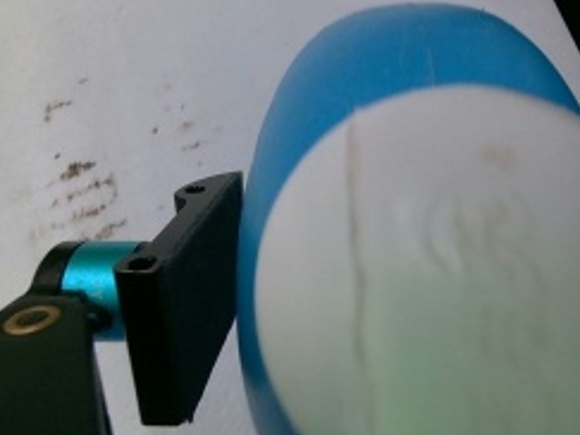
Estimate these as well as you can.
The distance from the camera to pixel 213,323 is 3.8 in.
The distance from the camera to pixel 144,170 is 9.9 in.
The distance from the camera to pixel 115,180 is 10.0 in.
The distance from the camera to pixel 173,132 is 10.0 in.
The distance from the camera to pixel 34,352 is 2.7 in.
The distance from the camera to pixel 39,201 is 10.1 in.
